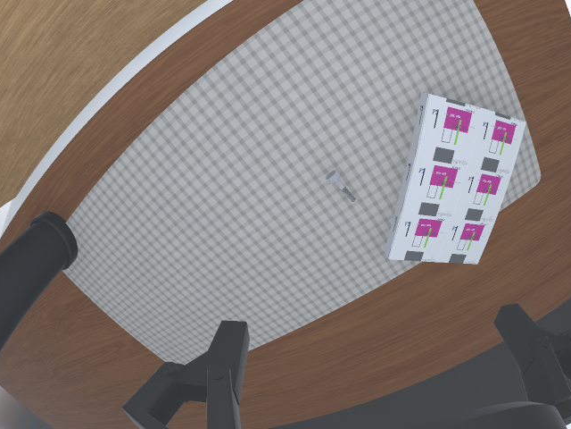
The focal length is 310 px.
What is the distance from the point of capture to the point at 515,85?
267 mm

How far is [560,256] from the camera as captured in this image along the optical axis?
0.369m

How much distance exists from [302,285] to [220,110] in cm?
23.5

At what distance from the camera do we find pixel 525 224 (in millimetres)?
346

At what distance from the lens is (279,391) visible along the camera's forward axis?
51.8 cm

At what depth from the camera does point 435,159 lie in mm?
293

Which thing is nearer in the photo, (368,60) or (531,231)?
(368,60)

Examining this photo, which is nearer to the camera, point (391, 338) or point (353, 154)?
point (353, 154)

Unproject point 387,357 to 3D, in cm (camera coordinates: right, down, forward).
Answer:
(16.8, 23.9, 46.6)

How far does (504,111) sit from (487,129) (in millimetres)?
45

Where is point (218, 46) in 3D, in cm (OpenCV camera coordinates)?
(-6.8, -16.4, 27.3)

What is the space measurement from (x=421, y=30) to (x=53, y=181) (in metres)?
0.481

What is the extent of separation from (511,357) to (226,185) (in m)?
0.630

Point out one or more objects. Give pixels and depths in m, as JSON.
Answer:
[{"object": "book", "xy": [452, 181], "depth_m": 0.302}, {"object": "bolt", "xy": [337, 181], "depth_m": 0.319}]

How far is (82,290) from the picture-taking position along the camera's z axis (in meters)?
0.425

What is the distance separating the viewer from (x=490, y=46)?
0.250m

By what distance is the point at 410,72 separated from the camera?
273mm

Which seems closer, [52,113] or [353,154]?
[353,154]
